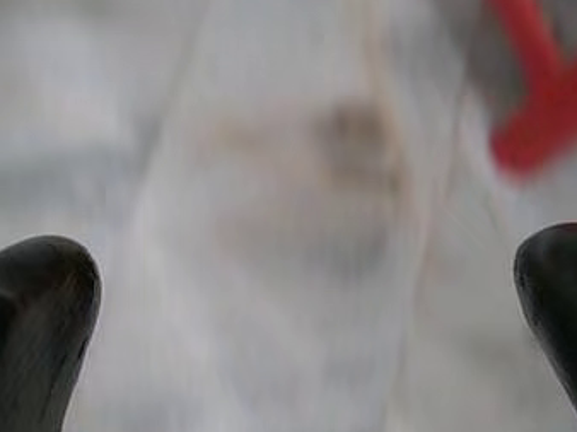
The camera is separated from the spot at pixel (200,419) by 67.7 cm.
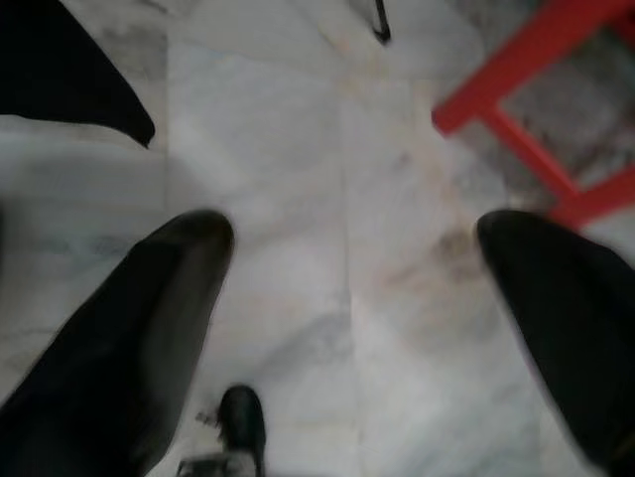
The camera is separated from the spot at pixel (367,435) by 67.8 cm.
